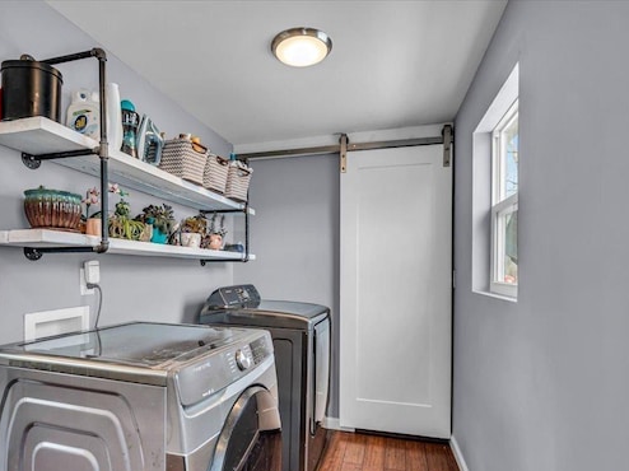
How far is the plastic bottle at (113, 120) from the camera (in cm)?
136.8
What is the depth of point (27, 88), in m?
1.14
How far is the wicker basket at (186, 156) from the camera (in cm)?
178.5
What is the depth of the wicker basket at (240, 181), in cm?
227.9
